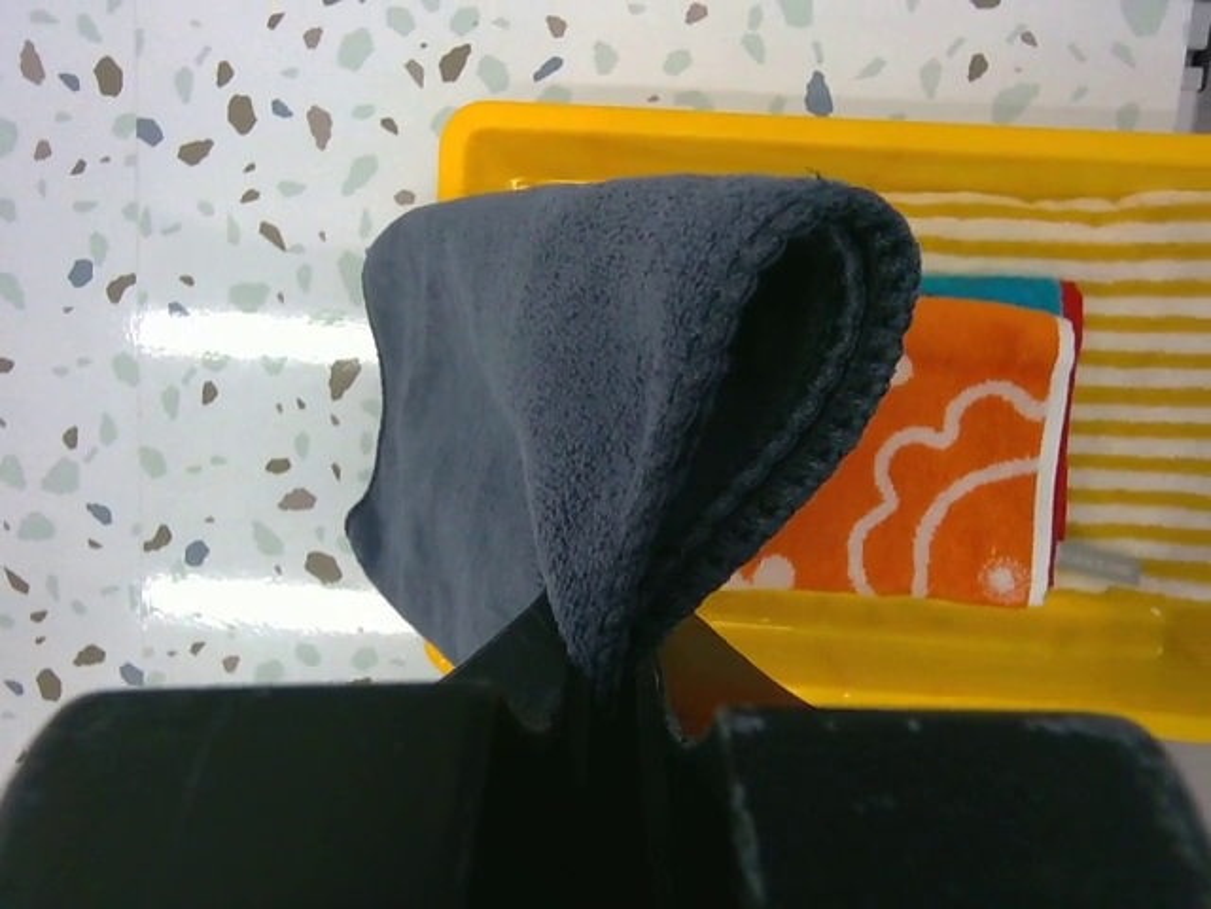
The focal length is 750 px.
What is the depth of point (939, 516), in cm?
31.3
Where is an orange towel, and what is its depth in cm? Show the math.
Location: (935, 510)
Opposite edges: (890, 593), (923, 297)
Apparent size = sqrt((923 - 890)**2 + (593 - 297)**2) = 298 px
Physical size ~ 12.3 cm
Depth = focal length * physical size / apparent size = 750 * 12.3 / 298 = 31.0 cm
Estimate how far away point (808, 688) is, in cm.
32.4
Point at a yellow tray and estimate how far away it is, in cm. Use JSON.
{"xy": [1121, 652], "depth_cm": 36.4}
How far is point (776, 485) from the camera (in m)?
0.100
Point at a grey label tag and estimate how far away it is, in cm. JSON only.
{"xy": [1073, 557], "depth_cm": 32.9}
